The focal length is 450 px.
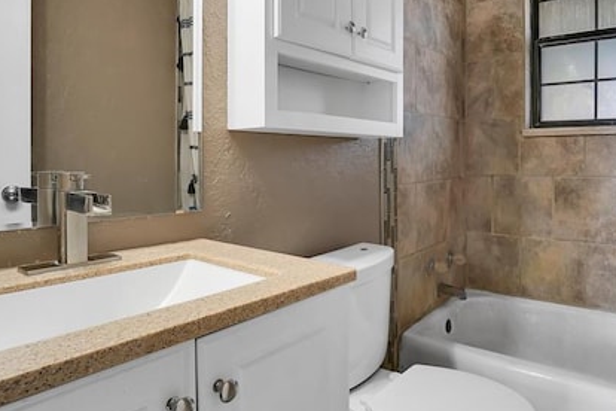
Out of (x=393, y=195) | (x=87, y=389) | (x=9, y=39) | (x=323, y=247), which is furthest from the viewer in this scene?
(x=393, y=195)

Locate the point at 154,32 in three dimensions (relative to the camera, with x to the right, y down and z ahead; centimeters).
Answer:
(-39, -45, 117)

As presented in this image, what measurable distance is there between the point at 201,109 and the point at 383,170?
3.03ft

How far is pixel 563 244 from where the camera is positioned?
2187mm

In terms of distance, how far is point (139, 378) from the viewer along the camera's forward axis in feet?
2.11

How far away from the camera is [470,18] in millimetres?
2398

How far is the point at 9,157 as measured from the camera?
0.99 metres

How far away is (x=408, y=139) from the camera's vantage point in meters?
2.05

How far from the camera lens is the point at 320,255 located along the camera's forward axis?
162 centimetres

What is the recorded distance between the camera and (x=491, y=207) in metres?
2.43

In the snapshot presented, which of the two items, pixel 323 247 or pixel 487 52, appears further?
pixel 487 52

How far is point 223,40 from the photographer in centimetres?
129

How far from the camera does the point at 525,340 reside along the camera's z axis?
89.2 inches

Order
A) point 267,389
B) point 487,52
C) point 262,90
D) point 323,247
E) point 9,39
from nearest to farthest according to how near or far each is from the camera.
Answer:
point 267,389
point 9,39
point 262,90
point 323,247
point 487,52

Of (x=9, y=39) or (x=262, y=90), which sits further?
(x=262, y=90)

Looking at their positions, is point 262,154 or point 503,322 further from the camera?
point 503,322

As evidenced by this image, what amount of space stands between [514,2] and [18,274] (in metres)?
2.43

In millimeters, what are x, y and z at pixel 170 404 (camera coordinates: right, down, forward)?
(-181, 268, 672)

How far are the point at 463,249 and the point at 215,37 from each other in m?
1.88

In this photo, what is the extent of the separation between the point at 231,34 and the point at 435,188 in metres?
1.38

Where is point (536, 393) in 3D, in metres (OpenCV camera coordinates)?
(0.82, 0.67, 1.55)

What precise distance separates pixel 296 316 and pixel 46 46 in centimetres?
77

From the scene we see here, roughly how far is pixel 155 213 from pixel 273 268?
1.36 ft
